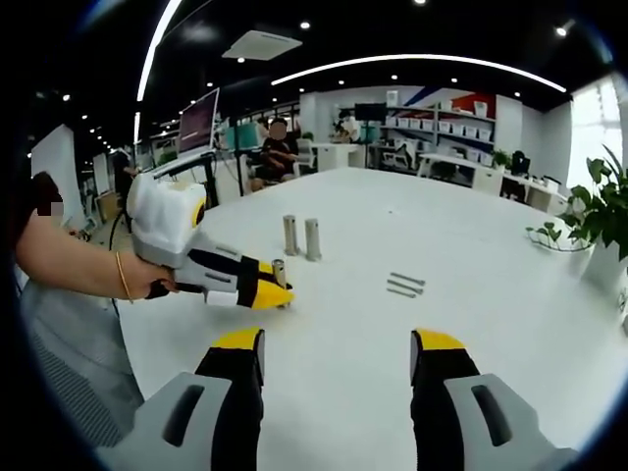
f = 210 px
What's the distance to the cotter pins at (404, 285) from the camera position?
About 26.7 cm from the camera.
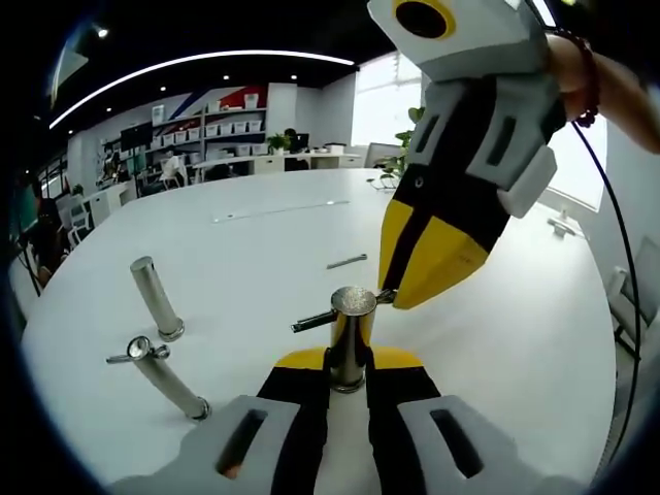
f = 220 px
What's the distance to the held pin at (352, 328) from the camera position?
About 8.3 cm from the camera.
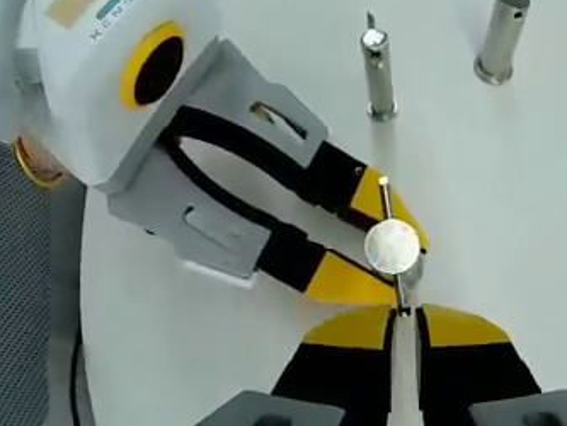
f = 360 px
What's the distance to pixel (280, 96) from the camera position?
About 14.4 cm from the camera.
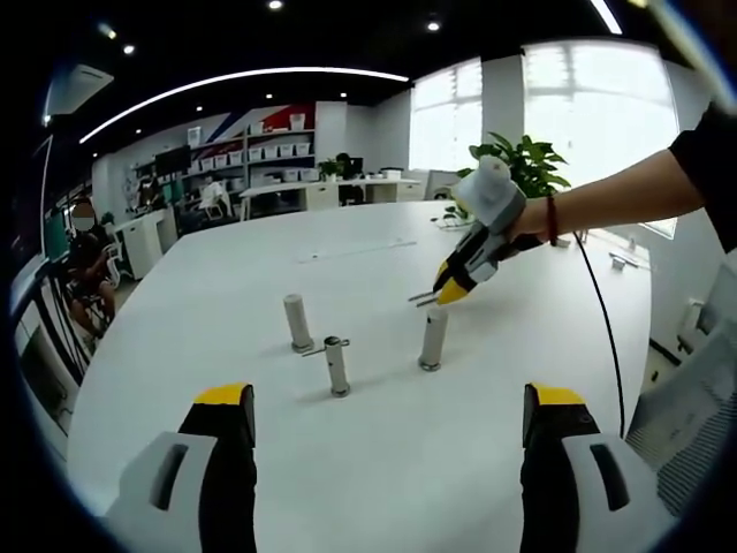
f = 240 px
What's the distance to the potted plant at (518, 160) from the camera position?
About 67.0 cm from the camera.
